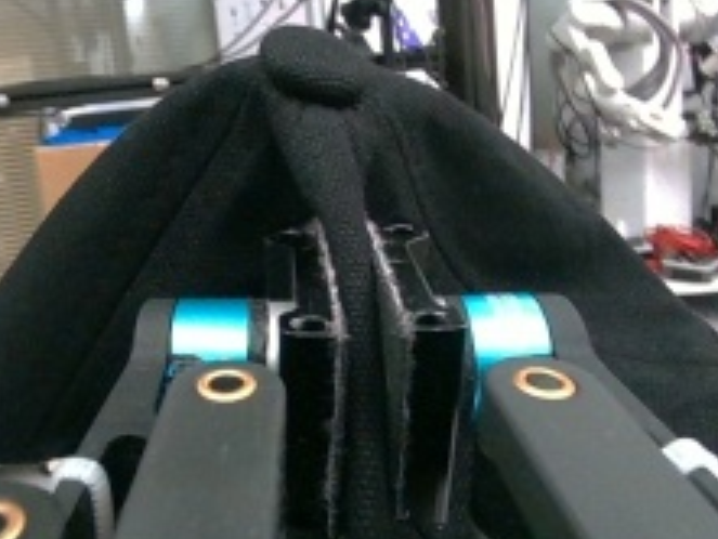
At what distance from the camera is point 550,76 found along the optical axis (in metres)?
2.961

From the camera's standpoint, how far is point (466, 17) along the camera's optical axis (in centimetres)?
132.3

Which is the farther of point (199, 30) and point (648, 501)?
point (199, 30)

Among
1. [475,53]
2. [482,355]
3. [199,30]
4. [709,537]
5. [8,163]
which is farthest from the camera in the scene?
[199,30]

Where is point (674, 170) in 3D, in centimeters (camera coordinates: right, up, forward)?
(126.2, 40.7, 303.5)

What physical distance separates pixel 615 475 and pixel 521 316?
0.098 ft

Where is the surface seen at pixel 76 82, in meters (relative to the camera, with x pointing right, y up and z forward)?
(-0.435, 0.288, 1.032)

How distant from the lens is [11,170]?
2.059 meters

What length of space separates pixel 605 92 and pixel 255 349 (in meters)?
2.840

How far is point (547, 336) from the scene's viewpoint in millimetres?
87

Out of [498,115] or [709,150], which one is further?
[709,150]

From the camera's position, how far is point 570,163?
3.134 meters

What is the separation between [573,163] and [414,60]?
1979 mm

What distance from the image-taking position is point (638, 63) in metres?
2.869

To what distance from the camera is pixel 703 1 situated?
3.060m

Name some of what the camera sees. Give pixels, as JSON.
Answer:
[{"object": "top button", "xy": [313, 60]}]

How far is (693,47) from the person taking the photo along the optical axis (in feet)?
10.067

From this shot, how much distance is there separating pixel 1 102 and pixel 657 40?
2.608m
